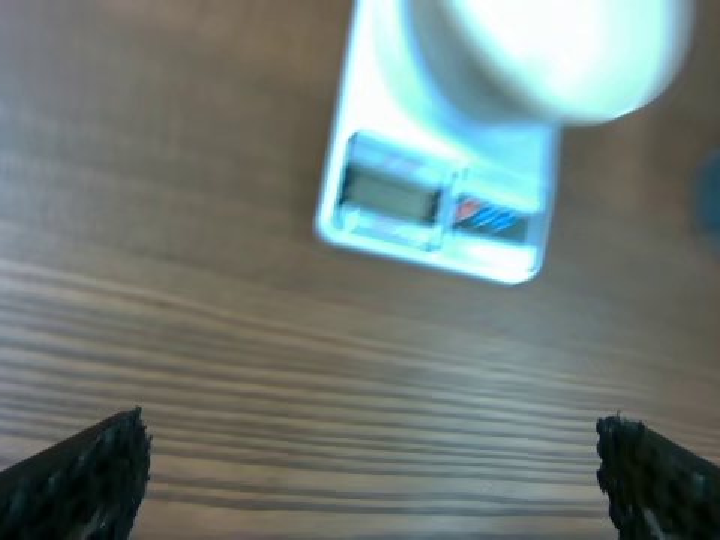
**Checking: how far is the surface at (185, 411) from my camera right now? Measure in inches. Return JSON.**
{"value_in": 9.8}

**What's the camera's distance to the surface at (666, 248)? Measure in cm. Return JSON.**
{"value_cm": 40.0}

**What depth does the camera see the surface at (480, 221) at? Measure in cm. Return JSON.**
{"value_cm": 30.3}

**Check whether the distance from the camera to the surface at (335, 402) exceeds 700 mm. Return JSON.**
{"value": false}

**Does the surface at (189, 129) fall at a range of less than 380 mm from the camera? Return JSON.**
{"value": true}

